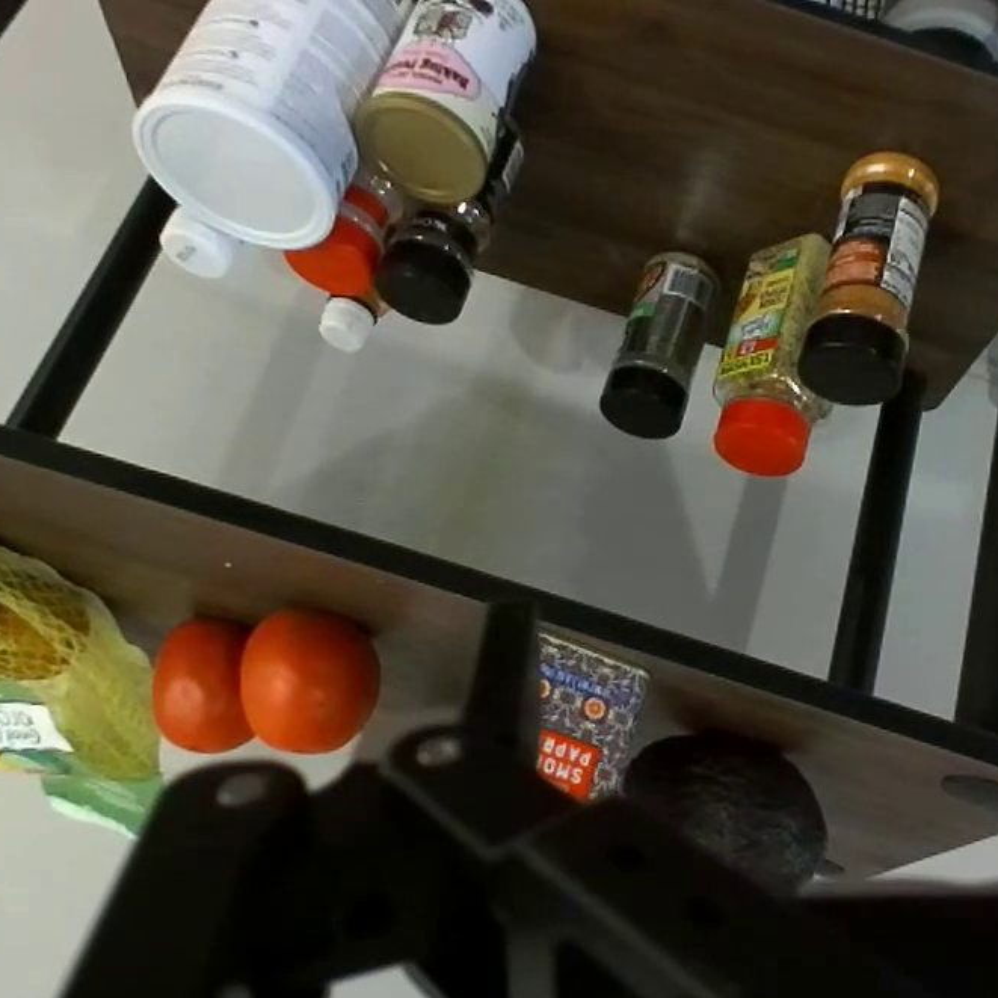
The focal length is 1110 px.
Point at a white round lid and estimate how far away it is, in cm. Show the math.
Location: (200, 246)
Edges: (164, 228), (231, 266)
Size in pixels = √((231 − 164)² + (266 − 228)²) = 77 px
Real size ≈ 4.1 cm
Distance from the camera = focal length × real size ÷ size in pixels = 1110 × 4.1 ÷ 77 = 59.1 cm
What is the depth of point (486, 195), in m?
0.650
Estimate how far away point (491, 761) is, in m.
0.116
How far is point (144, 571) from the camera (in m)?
0.495
